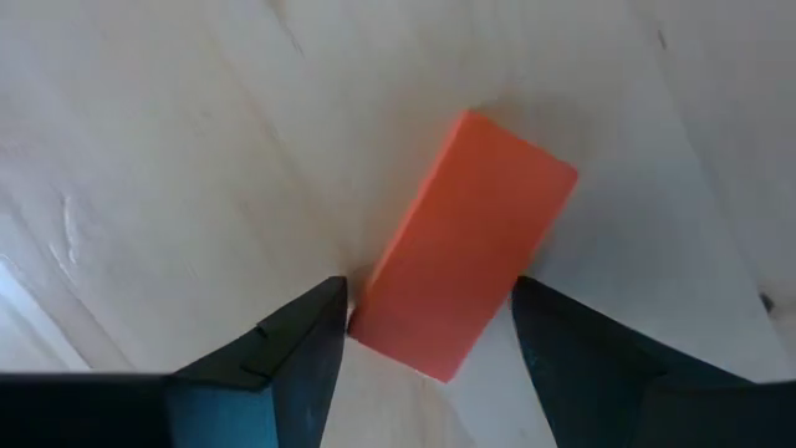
Question: Please find the distance between the red block at (467, 243) and the gripper's fingertips.
(A) 3.1 inches (B) 1.6 inches (C) 0.8 inches
Answer: (C)

